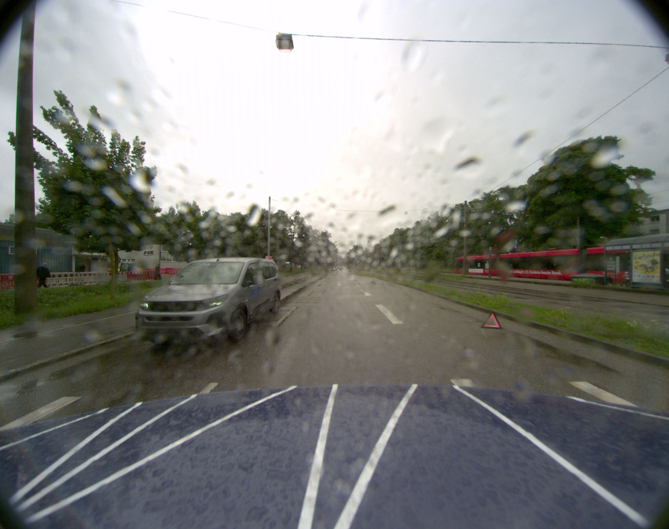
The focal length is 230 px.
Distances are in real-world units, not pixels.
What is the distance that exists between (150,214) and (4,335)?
5.86 m

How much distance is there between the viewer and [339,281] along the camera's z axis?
78.7 ft

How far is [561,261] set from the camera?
25.9 metres

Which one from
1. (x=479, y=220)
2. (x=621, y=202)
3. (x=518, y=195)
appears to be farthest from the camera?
(x=479, y=220)

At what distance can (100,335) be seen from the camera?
19.1 ft

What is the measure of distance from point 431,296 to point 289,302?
276 inches

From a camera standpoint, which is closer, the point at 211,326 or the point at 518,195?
the point at 211,326

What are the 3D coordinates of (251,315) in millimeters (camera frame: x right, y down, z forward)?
(-1987, 1136, 5542)

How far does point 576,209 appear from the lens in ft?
107

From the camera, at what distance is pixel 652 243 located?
12585 millimetres

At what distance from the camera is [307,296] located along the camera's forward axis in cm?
1328

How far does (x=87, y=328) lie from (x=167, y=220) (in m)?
23.0

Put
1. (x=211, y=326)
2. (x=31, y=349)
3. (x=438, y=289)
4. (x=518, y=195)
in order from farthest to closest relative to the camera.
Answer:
(x=518, y=195) > (x=438, y=289) > (x=31, y=349) > (x=211, y=326)

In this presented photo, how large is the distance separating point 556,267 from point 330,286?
26103mm

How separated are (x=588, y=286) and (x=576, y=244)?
22917 millimetres

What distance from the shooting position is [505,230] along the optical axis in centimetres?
4453

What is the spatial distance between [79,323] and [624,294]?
24.6 metres

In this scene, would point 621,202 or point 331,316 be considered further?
point 621,202

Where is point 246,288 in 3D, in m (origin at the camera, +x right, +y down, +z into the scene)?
(-2.05, 0.49, 5.39)

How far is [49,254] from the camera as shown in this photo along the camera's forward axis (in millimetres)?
26332

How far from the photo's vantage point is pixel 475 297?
9839 millimetres

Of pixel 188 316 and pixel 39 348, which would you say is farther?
pixel 39 348

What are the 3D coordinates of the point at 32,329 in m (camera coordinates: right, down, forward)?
(-8.13, 1.67, 6.31)
